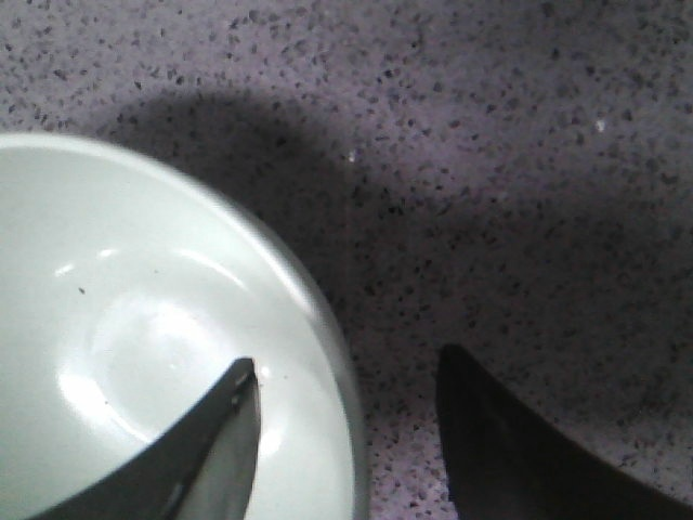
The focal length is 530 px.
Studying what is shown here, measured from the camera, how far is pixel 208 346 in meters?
0.162

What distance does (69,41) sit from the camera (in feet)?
0.519

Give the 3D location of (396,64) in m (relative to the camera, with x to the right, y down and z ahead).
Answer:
(0.015, -0.049, 0.145)

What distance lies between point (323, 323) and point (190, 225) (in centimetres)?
6.3

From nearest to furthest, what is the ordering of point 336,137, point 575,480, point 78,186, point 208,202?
point 575,480 < point 208,202 < point 78,186 < point 336,137

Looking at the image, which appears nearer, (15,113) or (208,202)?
(208,202)

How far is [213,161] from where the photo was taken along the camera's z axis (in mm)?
156

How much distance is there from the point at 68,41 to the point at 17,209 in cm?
5.6

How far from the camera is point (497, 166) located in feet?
0.473

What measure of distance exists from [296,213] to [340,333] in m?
0.059

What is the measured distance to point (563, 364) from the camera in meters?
0.148

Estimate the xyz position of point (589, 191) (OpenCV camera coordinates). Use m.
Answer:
(0.065, -0.015, 0.141)

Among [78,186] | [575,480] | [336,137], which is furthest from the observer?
[336,137]

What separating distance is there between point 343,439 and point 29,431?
4.62 inches

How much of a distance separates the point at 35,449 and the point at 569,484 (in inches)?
6.40

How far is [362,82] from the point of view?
14.7 centimetres

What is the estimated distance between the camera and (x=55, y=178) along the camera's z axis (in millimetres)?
121

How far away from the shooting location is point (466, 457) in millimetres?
93

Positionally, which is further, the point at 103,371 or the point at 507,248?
the point at 103,371

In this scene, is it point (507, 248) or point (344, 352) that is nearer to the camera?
point (344, 352)

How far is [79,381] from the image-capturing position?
16.9cm

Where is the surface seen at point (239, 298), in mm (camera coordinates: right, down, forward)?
(-30, 15, 157)
